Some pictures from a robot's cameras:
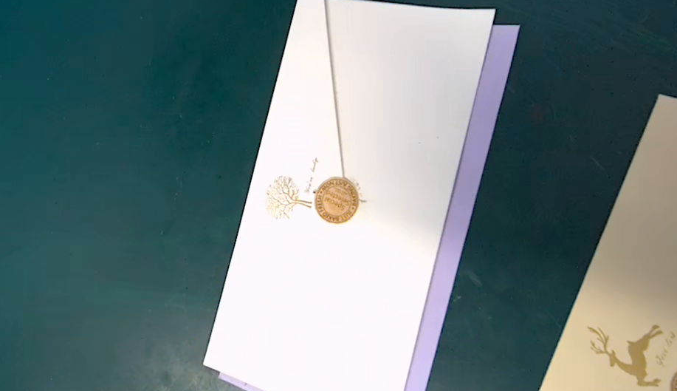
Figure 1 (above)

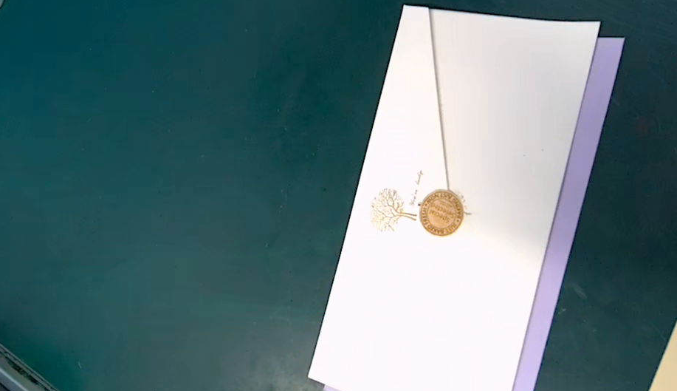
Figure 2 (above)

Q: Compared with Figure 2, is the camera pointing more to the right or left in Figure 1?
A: right
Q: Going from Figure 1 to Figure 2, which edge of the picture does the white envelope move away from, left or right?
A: left
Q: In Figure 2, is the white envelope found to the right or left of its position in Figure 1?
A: right
